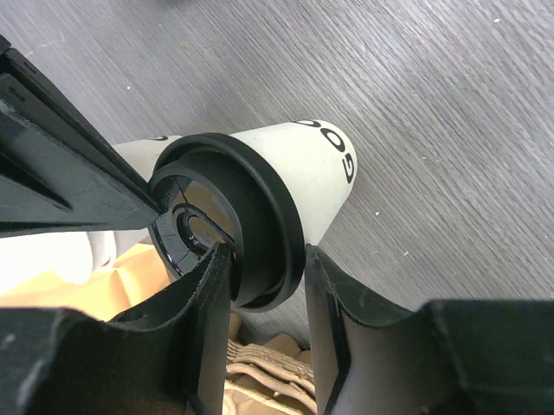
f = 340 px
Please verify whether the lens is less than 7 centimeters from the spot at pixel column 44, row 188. no
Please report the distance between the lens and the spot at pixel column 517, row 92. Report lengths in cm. 17.0 centimeters
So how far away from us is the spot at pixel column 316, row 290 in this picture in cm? 11.0 centimeters
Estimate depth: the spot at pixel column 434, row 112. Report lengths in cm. 19.2 centimeters
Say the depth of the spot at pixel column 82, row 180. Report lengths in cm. 13.0 centimeters
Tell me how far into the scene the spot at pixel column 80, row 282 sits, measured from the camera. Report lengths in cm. 22.4 centimeters
